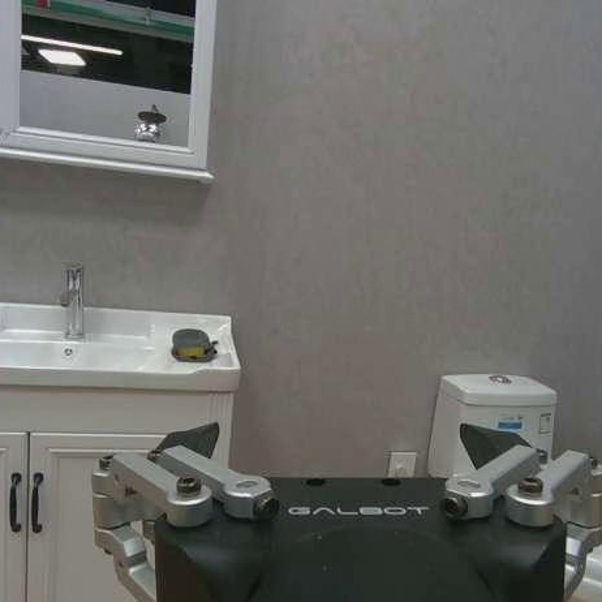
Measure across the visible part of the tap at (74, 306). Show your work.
Physical size ≈ 19.3 cm
Opposite edges: (74, 265), (74, 339)
Size in the image = 339 − 265 = 74 px
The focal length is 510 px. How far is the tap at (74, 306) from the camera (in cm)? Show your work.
Depth = focal length × physical size / size in the image = 510 × 19.3 / 74 = 133.0 cm
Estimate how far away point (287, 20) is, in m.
1.370
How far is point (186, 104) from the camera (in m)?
1.272
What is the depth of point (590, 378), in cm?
177.7
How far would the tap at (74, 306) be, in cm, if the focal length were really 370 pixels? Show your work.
Depth = focal length × physical size / size in the image = 370 × 19.3 / 74 = 96.5 cm
